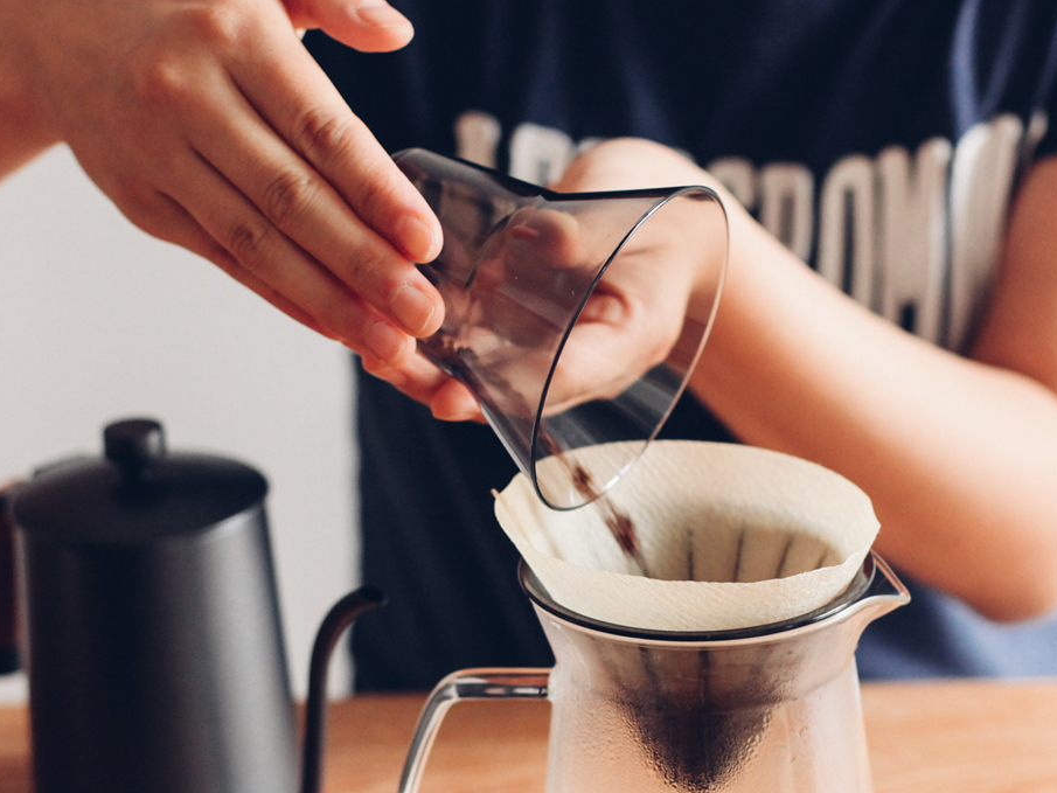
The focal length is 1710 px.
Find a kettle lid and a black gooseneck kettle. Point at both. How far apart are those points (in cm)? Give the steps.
Kettle lid: pixel (134, 492), depth ≈ 64.5 cm
Black gooseneck kettle: pixel (153, 658), depth ≈ 62.5 cm
Gap in the image plane ≈ 6.1 cm
Depth gap = 64.5 - 62.5 = 2.0 cm
Distance = √(gap in the image plane² + depth gap²) = √(6.1² + 2.0²) = 6.4 cm
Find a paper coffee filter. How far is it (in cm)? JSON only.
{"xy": [695, 535], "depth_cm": 57.3}
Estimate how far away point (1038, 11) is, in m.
0.861
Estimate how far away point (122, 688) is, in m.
0.625
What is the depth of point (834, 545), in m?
0.540
